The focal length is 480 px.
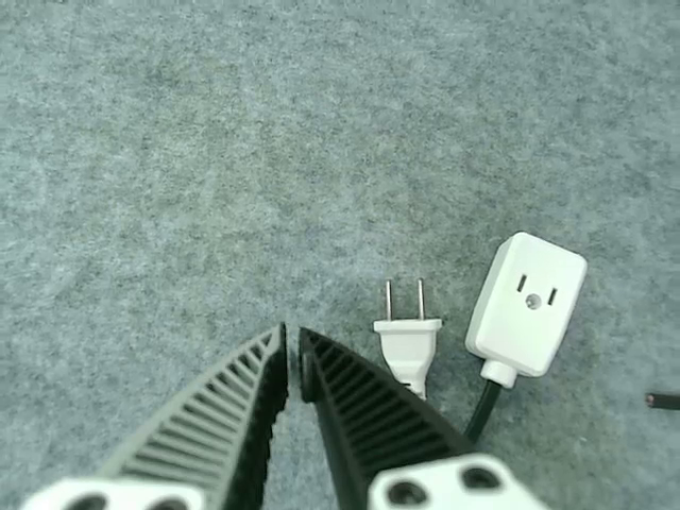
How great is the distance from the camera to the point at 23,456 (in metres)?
0.15

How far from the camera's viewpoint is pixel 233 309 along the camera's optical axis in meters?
0.17

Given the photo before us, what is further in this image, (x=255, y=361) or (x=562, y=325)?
(x=562, y=325)

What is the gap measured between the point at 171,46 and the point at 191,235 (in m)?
0.09

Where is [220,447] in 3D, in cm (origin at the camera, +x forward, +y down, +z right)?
(8.2, 3.4, -1.8)

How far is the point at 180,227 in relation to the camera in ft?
0.60

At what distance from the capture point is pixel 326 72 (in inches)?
8.24

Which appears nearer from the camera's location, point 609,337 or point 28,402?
point 28,402

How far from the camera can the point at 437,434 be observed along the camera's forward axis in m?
0.09

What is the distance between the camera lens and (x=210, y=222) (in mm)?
184

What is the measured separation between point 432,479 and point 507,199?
0.490 feet

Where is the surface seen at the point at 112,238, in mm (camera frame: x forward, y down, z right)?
(179, -3, -80)

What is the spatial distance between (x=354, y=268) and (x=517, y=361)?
0.215 ft

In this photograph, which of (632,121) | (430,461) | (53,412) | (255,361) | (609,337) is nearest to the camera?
(430,461)

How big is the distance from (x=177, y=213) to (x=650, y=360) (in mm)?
189

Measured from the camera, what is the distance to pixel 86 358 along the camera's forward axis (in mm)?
165

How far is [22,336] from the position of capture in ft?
0.54

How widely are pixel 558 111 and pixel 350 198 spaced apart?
0.10 metres

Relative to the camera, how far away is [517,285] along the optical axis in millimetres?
169

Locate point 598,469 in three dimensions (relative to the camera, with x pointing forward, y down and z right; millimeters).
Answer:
(171, 78, 95)

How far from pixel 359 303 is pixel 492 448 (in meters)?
0.07

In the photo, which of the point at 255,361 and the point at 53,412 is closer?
the point at 255,361

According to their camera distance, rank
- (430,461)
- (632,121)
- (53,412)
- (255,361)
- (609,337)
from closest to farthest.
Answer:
1. (430,461)
2. (255,361)
3. (53,412)
4. (609,337)
5. (632,121)
